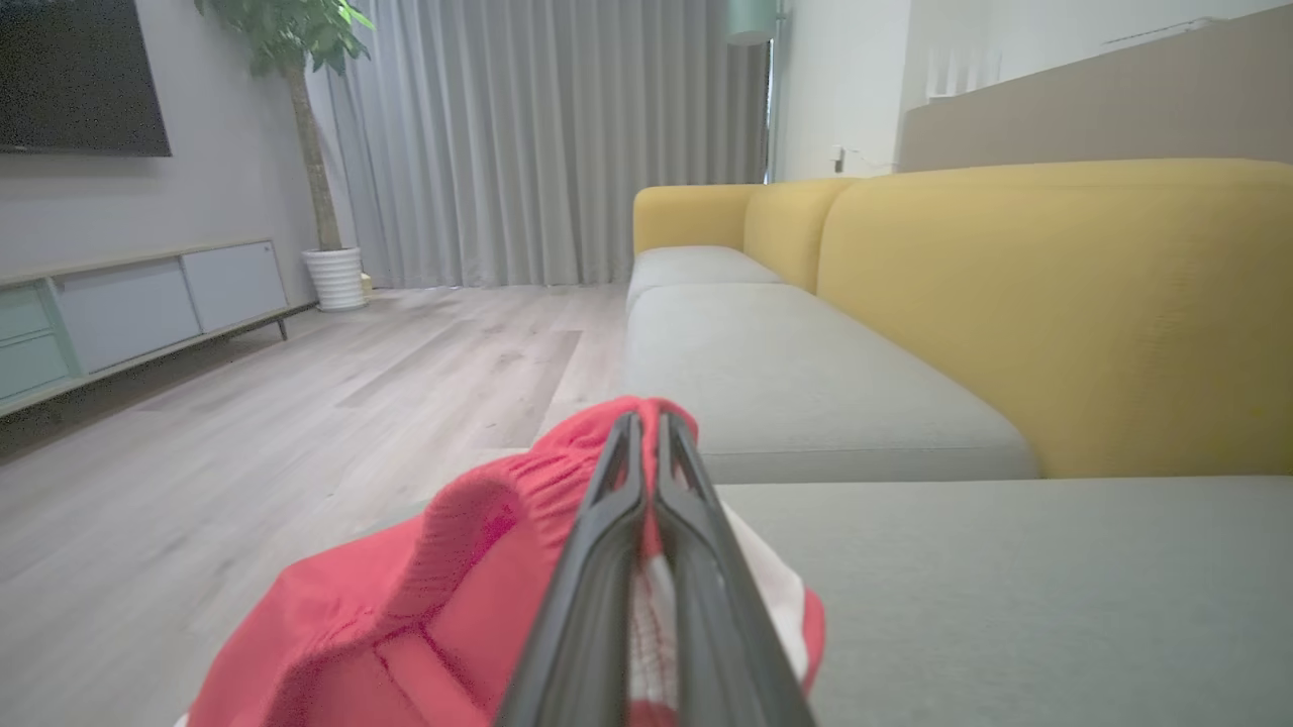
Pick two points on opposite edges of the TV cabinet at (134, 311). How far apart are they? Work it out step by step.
True span ≈ 35.8 cm
Edges: (120, 258), (147, 360)
Span in pixels = √((147 - 120)² + (360 - 258)²) = 106 px
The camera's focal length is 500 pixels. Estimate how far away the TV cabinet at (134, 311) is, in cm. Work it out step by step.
Distance = focal length · true span / span in pixels = 500 · 35.8 / 106 = 168.9 cm
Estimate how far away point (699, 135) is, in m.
3.476
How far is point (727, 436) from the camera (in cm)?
63.5
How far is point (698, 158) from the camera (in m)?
3.526
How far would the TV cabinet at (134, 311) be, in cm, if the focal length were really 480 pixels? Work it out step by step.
Distance = focal length · true span / span in pixels = 480 · 35.8 / 106 = 162.1 cm
